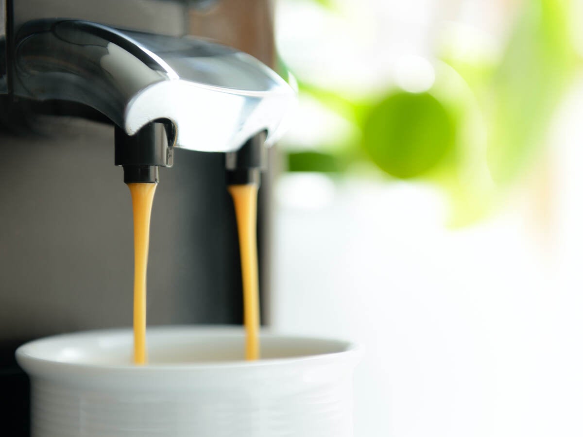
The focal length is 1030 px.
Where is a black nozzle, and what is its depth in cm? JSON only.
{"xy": [145, 151], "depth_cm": 21.9}
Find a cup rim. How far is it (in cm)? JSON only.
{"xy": [50, 366], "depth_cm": 21.4}
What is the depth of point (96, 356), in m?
0.25
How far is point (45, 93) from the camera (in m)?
0.23
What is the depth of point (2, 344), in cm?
25.0
